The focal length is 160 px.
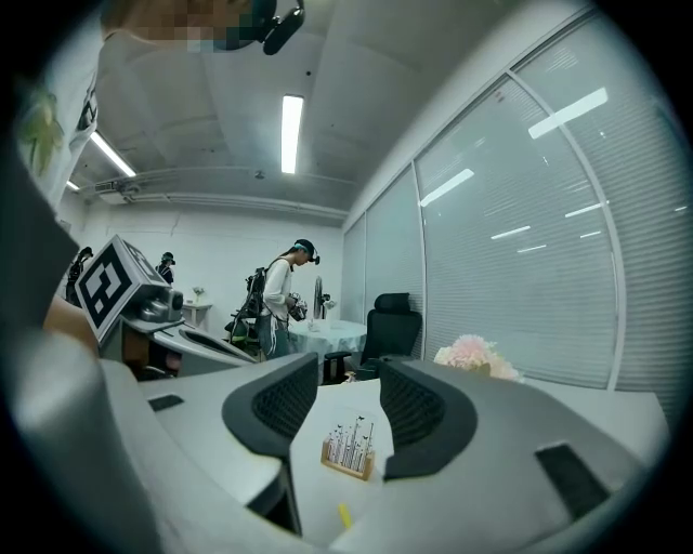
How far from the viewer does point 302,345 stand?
4.552ft

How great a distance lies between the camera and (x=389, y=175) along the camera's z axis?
68.57 inches

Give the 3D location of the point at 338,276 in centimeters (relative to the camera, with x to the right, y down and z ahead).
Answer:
(-17.8, 6.5, 338.8)

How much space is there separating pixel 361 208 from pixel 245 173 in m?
2.407

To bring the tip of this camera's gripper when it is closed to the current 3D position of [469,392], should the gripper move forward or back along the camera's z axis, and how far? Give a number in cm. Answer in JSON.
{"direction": "back", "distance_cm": 6.0}

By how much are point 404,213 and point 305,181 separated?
236.6cm

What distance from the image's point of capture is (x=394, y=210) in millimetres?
1634

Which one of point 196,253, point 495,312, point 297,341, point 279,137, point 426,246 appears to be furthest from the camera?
point 196,253

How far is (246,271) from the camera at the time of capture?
2948 mm

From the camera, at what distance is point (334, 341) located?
1349 mm

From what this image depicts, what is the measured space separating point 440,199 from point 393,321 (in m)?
1.016

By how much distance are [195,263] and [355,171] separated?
3746mm

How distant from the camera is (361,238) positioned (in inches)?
97.77

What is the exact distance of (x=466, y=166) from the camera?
0.807m

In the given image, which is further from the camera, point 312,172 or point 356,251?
point 312,172

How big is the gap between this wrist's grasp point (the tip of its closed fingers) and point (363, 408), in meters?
0.501

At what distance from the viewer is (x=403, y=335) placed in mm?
1177

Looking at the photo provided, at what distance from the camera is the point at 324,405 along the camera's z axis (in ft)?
1.447

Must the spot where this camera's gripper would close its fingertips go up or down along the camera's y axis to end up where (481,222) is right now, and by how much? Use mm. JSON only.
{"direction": "up", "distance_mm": 341}

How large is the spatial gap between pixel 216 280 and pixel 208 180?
218.6 centimetres

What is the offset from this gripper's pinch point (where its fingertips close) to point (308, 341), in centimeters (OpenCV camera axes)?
(-33.6, 54.9, 125.2)

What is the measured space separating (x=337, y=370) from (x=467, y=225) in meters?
1.416

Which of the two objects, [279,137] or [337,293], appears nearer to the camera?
[279,137]

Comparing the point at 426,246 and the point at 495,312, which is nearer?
the point at 495,312

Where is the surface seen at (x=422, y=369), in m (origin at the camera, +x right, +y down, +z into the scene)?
(0.040, 0.050, 0.074)

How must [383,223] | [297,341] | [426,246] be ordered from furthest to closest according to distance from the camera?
[383,223] → [297,341] → [426,246]

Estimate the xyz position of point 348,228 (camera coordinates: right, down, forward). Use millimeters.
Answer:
(23, -871, 3123)
